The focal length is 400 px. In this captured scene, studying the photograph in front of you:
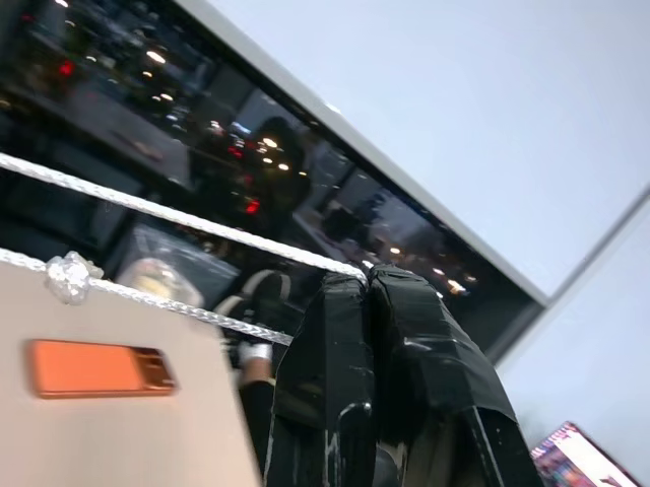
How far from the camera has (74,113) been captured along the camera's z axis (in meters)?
0.868

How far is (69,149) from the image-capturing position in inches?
34.76

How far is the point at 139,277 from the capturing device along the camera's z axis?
84.3 centimetres

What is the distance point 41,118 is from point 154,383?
0.689 m

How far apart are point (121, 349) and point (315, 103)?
0.706 m

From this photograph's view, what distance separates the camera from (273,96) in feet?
3.131

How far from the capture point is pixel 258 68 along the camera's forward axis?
92.1cm

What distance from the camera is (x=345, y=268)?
9.7cm

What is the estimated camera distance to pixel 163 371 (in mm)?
541

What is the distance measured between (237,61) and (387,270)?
0.944 m

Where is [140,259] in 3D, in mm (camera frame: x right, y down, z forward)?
(-394, 33, 878)

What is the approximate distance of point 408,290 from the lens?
0.253 ft

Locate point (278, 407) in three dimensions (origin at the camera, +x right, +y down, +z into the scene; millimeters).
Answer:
(-6, 25, 61)

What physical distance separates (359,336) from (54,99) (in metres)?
1.029
